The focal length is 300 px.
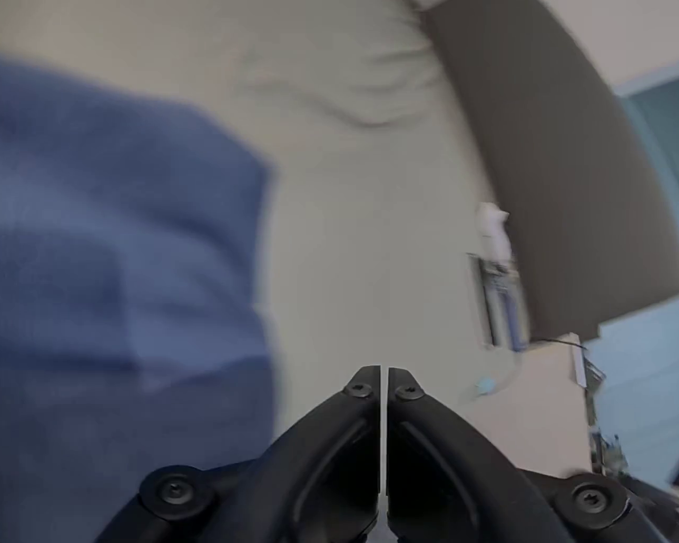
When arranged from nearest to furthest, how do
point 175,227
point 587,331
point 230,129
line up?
point 175,227
point 230,129
point 587,331

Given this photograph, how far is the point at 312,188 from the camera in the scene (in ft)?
0.698

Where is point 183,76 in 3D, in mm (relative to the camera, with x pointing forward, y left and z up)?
(140, 99, 111)

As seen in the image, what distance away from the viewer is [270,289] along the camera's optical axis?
0.167 meters

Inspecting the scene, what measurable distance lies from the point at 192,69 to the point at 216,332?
0.153m

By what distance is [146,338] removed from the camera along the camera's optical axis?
0.358ft

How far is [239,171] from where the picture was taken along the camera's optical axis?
0.162 m

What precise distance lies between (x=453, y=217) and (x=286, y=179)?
340 mm

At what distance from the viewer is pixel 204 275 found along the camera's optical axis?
13.5 centimetres

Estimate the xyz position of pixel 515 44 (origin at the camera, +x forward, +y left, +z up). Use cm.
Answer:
(70.8, -59.1, 79.1)

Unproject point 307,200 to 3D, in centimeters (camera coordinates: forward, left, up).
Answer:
(20.6, 2.3, 4.9)

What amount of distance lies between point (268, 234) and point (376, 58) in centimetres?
38.8

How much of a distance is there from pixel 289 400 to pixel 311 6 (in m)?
0.411

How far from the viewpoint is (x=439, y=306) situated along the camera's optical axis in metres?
0.326

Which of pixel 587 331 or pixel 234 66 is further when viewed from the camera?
pixel 587 331

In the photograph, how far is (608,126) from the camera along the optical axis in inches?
20.75

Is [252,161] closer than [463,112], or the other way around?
[252,161]

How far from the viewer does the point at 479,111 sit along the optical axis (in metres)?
0.815

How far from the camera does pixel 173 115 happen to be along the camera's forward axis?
0.130 metres

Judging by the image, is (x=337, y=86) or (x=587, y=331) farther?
(x=587, y=331)

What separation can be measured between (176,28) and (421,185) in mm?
334

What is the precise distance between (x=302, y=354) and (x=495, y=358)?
0.381 m

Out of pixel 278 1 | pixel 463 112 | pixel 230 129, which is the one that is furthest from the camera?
pixel 463 112
